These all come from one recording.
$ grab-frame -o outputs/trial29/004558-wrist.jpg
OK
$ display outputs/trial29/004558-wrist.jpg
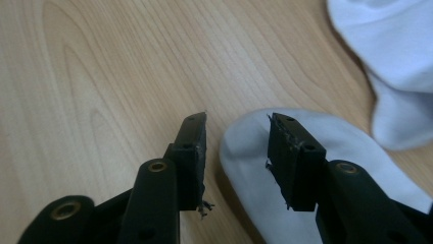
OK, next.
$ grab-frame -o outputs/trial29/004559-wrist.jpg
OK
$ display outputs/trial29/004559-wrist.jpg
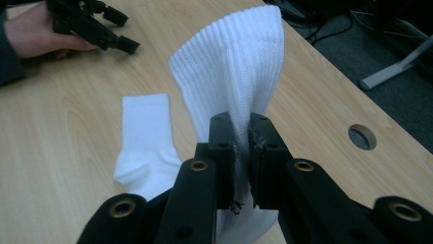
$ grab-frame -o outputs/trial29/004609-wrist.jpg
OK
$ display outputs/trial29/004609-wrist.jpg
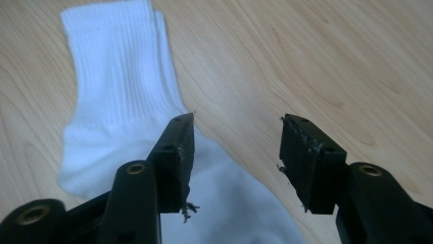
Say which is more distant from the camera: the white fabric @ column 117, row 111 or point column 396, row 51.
point column 396, row 51
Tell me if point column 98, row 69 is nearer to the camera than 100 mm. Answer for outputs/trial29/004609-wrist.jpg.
no
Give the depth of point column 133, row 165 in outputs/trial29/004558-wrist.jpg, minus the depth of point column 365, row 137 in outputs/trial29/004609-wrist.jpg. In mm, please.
-72 mm
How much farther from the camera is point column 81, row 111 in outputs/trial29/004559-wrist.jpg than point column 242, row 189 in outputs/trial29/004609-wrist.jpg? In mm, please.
168 mm
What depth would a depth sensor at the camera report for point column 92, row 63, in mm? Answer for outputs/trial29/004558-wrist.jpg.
approx. 139 mm
